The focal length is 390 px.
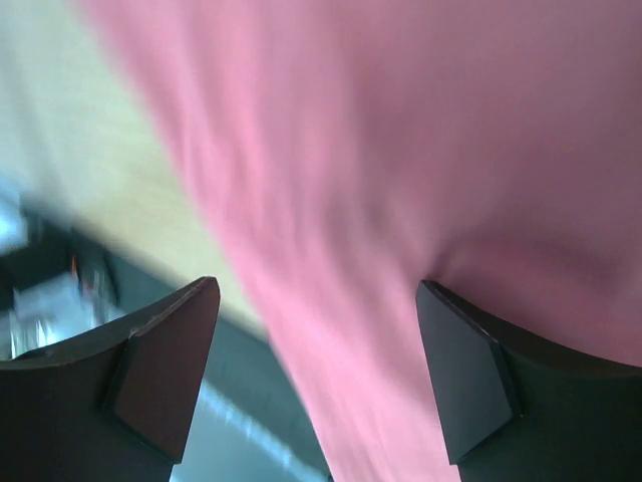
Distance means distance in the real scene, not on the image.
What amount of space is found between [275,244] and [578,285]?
5.33 inches

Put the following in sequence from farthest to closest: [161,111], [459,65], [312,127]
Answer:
[161,111], [312,127], [459,65]

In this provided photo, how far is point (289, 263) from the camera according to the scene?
0.673ft

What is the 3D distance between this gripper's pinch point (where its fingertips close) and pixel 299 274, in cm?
5.5

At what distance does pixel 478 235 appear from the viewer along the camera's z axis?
0.132 metres

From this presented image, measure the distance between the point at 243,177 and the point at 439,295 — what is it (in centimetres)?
11.8

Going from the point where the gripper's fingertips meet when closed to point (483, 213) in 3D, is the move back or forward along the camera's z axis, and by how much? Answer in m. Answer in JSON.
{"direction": "back", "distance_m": 0.021}

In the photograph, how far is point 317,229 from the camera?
0.594 feet

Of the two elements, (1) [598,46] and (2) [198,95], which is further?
(2) [198,95]

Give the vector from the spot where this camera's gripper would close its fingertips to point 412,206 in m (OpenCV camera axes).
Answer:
(0.036, -0.030, -0.006)

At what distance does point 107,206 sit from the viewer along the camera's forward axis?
1.087ft

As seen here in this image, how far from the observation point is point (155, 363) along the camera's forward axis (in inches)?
3.77

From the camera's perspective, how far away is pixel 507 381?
0.079m

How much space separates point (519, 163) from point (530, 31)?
0.113 ft

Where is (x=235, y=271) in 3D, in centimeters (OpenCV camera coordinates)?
(-5.4, 1.9, 24.3)

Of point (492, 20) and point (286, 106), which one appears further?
point (286, 106)

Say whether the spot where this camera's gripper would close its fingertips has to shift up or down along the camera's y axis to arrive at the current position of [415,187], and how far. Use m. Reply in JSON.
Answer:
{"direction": "up", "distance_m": 0.037}

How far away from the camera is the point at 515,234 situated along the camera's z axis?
0.124 metres

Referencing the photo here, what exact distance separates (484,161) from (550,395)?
0.252 ft

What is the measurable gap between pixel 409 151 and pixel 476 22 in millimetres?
42

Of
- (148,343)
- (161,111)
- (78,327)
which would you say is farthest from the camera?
(78,327)

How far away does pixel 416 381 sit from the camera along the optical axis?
0.182m

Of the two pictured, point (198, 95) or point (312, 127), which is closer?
point (312, 127)

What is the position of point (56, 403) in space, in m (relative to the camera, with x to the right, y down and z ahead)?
(-0.041, 0.025, 0.061)

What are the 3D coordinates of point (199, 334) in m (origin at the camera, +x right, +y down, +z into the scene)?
(-0.040, 0.031, 0.128)

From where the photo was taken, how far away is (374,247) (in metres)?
0.164

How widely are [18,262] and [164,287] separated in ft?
0.548
